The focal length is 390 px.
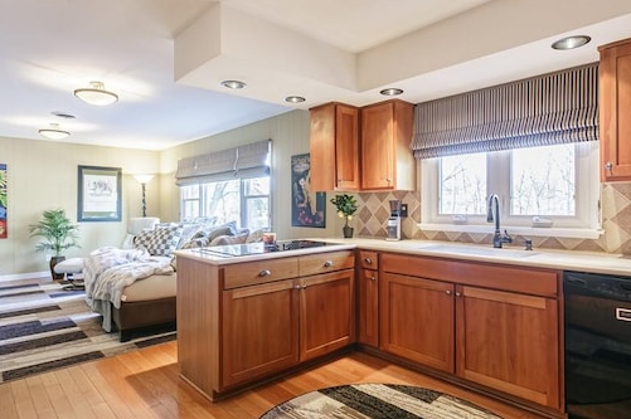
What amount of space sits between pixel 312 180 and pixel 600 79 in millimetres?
2242

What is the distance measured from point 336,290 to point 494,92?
1937 millimetres

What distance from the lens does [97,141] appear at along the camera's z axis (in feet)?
22.5

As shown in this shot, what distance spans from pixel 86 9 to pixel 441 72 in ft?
7.47

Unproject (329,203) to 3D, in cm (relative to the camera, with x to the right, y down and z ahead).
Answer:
(15, -7, 412)

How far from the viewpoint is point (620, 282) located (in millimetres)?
1906

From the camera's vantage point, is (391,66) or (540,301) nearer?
(540,301)

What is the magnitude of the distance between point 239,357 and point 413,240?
5.79 feet

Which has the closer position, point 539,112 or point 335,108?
point 539,112

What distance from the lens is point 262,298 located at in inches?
101

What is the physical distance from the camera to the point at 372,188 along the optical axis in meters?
3.48

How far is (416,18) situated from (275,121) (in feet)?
8.53

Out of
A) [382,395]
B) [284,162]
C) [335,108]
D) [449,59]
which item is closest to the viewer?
[382,395]

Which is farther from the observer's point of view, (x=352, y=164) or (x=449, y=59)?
(x=352, y=164)

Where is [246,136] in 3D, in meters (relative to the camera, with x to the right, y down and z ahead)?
(-0.95, -1.01, 5.35)

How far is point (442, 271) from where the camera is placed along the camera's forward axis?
2.60 m

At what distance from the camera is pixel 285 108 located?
178 inches

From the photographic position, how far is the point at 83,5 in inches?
91.2

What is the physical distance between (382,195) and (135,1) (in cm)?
248

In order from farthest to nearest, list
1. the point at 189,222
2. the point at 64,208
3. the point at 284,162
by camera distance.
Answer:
the point at 64,208 → the point at 189,222 → the point at 284,162

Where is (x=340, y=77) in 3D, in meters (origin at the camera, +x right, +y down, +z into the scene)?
(0.19, -1.01, 2.96)

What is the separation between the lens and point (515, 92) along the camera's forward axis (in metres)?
2.82

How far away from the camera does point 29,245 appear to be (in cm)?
653
